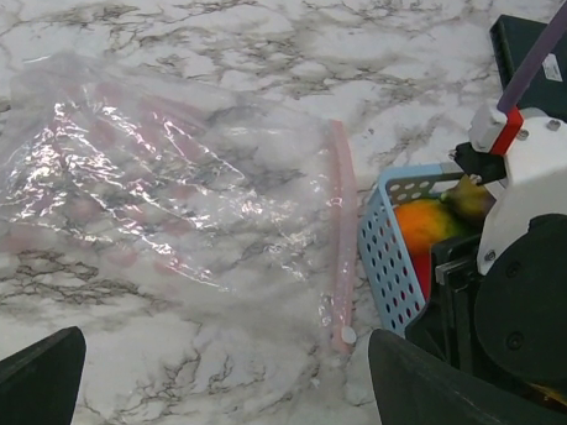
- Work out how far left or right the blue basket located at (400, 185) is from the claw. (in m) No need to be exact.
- right by 0.14 meters
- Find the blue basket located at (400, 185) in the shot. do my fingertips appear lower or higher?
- lower
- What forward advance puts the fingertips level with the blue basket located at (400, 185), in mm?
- 248 millimeters
